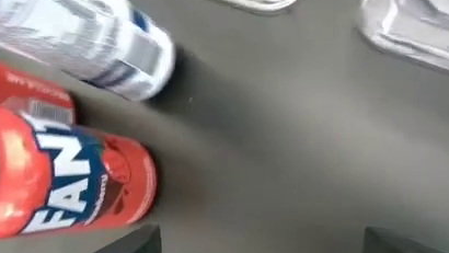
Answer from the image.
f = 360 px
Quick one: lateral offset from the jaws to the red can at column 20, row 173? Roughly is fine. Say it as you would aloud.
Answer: left ten centimetres
